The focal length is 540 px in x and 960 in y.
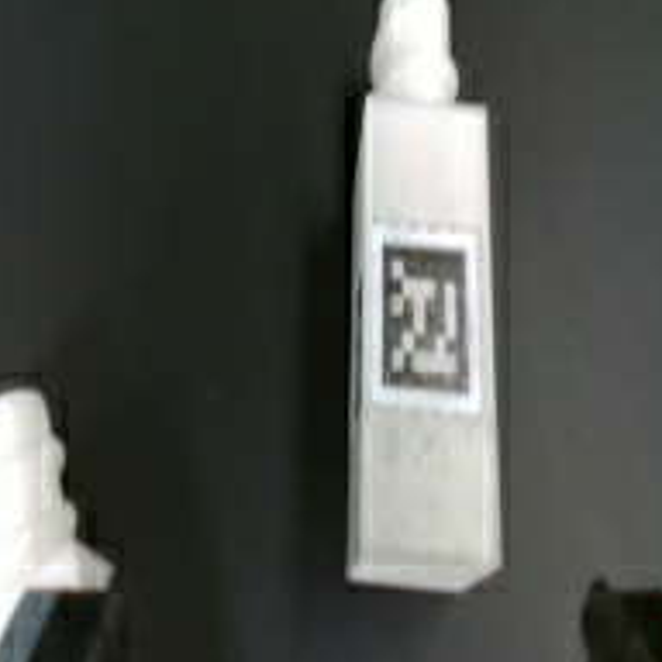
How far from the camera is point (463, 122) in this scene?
13.6 centimetres

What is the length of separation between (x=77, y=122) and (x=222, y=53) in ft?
0.148

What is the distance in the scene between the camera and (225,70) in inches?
6.72

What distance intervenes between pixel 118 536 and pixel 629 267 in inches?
6.06

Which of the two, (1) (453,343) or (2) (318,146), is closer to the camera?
(1) (453,343)

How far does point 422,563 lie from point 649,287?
98 millimetres

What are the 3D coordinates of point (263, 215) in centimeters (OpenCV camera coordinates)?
(-2.0, -1.9, 16.3)

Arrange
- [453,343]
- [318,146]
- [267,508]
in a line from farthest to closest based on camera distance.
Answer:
[318,146], [267,508], [453,343]

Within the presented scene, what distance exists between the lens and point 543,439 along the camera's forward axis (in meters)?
0.155

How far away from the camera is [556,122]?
176mm

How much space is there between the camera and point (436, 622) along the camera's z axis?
14.3cm

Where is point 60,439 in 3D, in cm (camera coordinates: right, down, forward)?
(-7.3, 1.6, 14.6)

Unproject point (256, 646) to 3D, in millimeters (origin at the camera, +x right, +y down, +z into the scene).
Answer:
(-19, 45, 139)

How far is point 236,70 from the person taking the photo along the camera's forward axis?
0.561ft

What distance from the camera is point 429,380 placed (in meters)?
0.124

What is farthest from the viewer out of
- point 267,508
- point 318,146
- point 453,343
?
point 318,146

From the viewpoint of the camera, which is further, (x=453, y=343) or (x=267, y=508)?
(x=267, y=508)

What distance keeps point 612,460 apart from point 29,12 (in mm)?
190

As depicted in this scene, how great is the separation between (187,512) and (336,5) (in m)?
0.101

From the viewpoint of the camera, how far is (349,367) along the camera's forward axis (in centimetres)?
15.5

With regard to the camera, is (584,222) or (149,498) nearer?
(149,498)

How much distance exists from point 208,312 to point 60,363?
41 millimetres

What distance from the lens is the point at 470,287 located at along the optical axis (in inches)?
5.06
